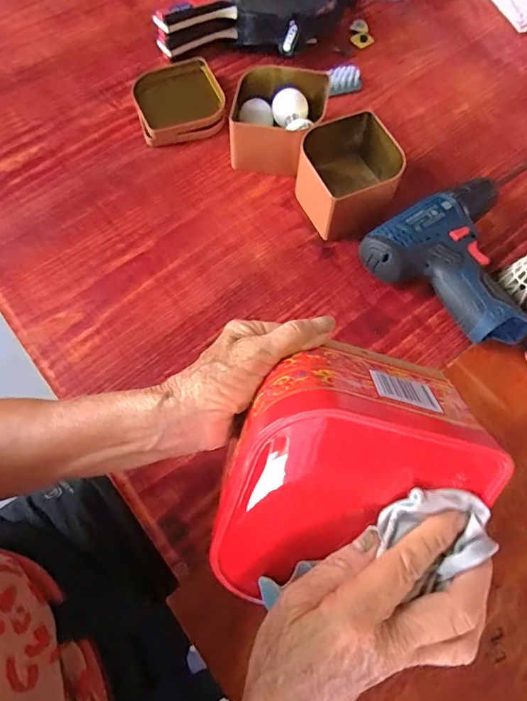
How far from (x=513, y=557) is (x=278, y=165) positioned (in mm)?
444

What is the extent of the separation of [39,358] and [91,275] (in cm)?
9.8

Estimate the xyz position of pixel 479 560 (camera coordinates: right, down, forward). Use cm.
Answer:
(11.0, 10.7, 24.3)

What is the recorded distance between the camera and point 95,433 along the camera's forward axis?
0.30 meters

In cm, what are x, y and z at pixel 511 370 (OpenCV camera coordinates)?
(23.3, 1.9, 45.3)

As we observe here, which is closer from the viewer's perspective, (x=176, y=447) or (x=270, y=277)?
(x=176, y=447)

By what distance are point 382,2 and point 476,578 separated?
758 millimetres

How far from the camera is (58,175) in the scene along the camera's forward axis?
54.8 centimetres

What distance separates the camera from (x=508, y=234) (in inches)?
20.66

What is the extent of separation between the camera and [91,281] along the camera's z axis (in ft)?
1.61

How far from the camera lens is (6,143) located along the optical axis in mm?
567

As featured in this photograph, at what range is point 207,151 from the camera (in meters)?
0.57

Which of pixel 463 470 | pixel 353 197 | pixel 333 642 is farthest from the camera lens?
pixel 353 197

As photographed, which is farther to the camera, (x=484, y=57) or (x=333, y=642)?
(x=484, y=57)

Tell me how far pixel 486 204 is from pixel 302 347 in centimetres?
32.9

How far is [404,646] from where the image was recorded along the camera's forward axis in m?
0.23

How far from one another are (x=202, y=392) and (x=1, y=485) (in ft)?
0.50

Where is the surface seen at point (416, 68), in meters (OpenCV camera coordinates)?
(0.201, -0.369, 0.641)

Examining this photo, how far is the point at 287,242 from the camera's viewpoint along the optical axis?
20.28 inches

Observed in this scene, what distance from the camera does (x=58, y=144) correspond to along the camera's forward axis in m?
0.57

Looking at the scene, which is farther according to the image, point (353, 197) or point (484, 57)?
point (484, 57)

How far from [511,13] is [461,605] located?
31.49 inches

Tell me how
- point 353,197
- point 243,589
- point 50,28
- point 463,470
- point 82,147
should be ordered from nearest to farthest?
point 463,470 → point 243,589 → point 353,197 → point 82,147 → point 50,28
